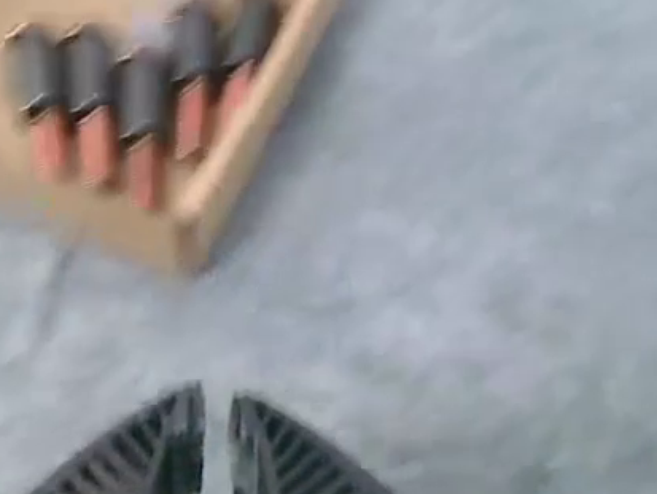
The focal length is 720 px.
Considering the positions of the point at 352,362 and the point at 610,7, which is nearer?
the point at 352,362

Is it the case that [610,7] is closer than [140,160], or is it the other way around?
[140,160]

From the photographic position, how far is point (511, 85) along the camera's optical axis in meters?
0.30

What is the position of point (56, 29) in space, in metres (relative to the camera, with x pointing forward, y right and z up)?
(0.290, -0.111, 0.088)

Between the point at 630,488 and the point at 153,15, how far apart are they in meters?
0.25

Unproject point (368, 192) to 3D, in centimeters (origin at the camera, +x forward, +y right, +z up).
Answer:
(26.3, 1.4, 2.0)

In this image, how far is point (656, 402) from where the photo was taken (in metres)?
0.23

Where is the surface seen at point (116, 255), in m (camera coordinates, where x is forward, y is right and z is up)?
(0.241, -0.072, -0.003)

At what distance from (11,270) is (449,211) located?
0.15 m

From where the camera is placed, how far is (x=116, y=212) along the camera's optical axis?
0.21m

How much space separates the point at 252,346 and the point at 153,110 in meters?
0.09

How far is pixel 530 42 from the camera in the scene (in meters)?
0.31

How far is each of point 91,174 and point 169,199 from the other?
0.03m

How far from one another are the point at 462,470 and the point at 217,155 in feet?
0.39

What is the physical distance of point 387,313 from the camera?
0.24 metres

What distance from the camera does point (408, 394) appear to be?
226 mm

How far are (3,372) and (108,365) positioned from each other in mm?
32

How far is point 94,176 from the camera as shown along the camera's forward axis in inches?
9.71

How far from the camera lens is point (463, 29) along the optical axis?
1.016 ft

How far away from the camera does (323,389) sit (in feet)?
0.74
